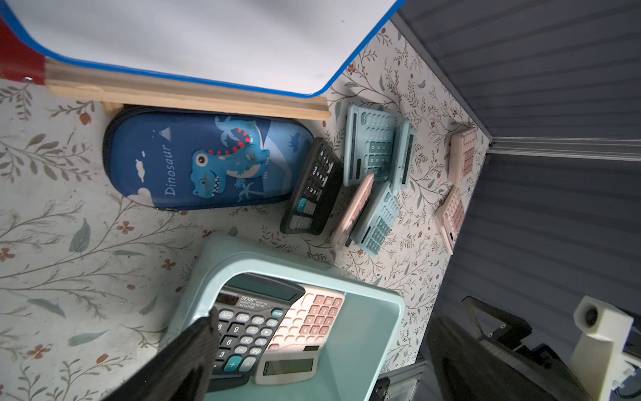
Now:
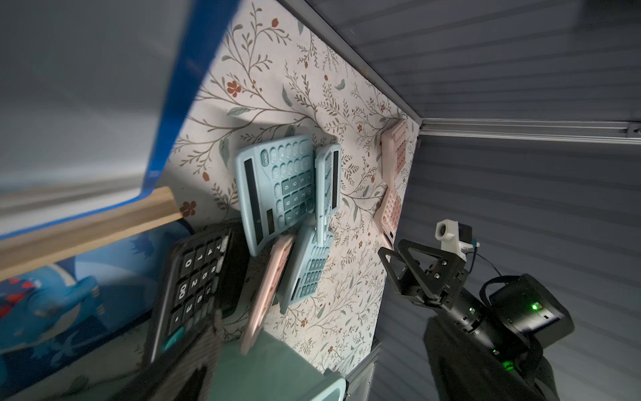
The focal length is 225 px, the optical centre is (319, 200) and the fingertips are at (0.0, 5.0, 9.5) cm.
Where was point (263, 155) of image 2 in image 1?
[363, 116]
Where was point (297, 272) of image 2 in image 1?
[369, 220]
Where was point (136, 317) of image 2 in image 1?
[276, 195]
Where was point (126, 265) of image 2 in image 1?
[283, 152]
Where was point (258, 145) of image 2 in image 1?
[361, 107]
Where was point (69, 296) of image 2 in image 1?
[259, 155]
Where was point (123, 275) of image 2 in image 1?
[280, 158]
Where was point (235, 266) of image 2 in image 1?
[332, 188]
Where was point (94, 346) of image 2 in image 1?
[255, 201]
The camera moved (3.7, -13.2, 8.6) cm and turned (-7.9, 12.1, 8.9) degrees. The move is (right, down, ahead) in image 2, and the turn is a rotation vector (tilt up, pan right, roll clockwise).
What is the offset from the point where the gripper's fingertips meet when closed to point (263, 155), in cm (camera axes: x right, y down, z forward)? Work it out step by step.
In image 1: (363, 116)
Lens distortion: small, but non-square pixels can throw off triangulation
Depth: about 26.3 cm
Right of the camera: about -6.6 cm
Down from the camera: about -4.8 cm
Offset = (right, down, depth) - fingertips = (-6.6, -4.8, 26.3) - (0.0, 5.0, 9.5) = (-6.6, -9.8, 16.8) cm
Between the fingers? no
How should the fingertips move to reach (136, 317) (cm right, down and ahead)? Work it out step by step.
In image 1: (276, 195)
Lens distortion: small
Without the rotation = (276, 195) rotated by (7.9, -12.1, -8.9) degrees = (220, 173)
Shift in y = 173 - 317 = -144 px
Pixels from centre = 173 - 200 = -27 px
Depth = (focal length * move down - pixels from centre * move ahead) / shift = (225 * (-13.2) - (-27) * 8.6) / (-144) = (-2970 - (-232.2)) / (-144) = -2737.8 / (-144) = 19.0 cm
Right of the camera: about -15.5 cm
Down from the camera: about 9.3 cm
Offset = (right, down, depth) - fingertips = (-15.5, 9.3, 19.0) - (0.0, 5.0, 9.5) = (-15.5, 4.3, 9.5) cm
Between the fingers? no
